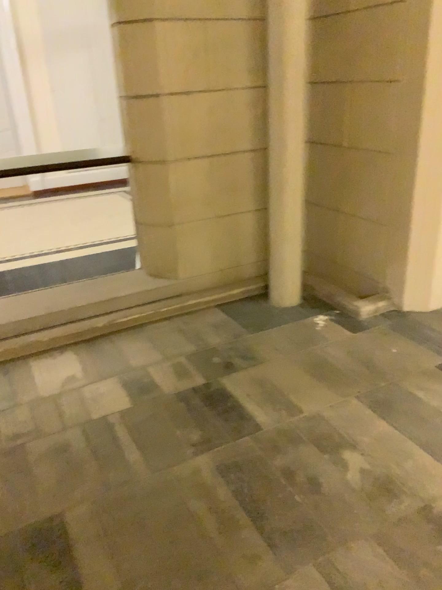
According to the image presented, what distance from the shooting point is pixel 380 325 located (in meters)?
2.88

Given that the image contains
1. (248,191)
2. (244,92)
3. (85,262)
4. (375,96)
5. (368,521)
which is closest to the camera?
(368,521)

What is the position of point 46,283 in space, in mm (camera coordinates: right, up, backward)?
(-1354, 39, -3812)

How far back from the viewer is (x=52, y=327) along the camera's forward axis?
2939mm

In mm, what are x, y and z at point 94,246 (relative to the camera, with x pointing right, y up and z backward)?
(-1173, 391, -4574)

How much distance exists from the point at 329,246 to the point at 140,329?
1.53 m

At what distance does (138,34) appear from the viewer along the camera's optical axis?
2.85 metres

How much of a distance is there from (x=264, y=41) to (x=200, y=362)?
6.67 feet

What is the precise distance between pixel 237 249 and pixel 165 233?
0.55m

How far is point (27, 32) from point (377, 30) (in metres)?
2.01

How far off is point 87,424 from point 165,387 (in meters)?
0.42

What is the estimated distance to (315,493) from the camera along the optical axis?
5.74 ft

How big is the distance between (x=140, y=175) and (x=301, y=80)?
1162 millimetres

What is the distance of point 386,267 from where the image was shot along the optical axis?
308 centimetres

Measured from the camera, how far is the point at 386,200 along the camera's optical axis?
2975mm

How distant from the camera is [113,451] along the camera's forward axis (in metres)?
2.00

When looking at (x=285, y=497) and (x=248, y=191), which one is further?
(x=248, y=191)

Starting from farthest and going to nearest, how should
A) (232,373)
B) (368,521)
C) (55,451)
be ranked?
(232,373) → (55,451) → (368,521)

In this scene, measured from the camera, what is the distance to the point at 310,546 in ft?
5.11

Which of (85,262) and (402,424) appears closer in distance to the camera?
(402,424)

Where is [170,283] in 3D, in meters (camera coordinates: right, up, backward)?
(-0.34, 0.03, -3.38)

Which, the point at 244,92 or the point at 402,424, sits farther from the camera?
the point at 244,92

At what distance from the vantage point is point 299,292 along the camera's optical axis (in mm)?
3412
